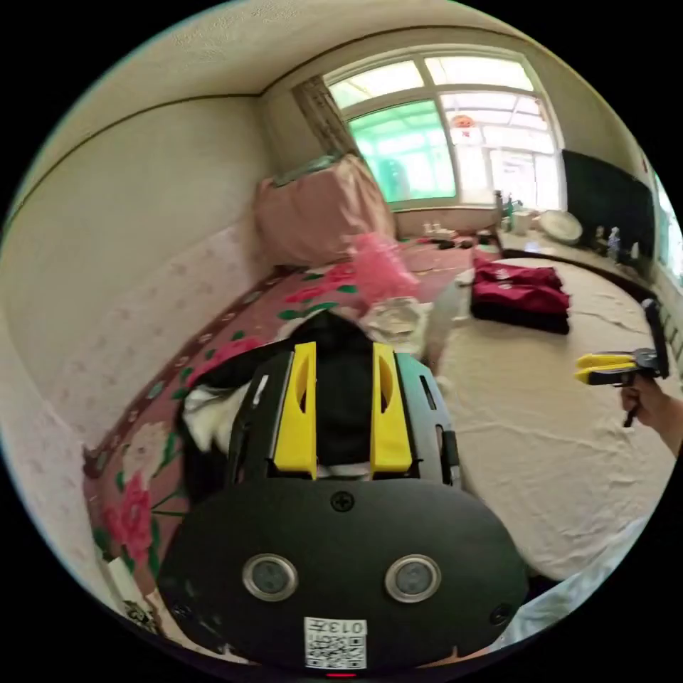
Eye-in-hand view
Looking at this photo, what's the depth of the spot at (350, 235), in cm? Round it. Close to 117 centimeters.
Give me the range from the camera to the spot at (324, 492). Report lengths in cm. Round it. Close to 5 centimeters.
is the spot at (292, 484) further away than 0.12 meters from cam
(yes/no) No
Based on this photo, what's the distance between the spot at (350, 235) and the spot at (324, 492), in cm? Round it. Straight line: 136 centimeters.
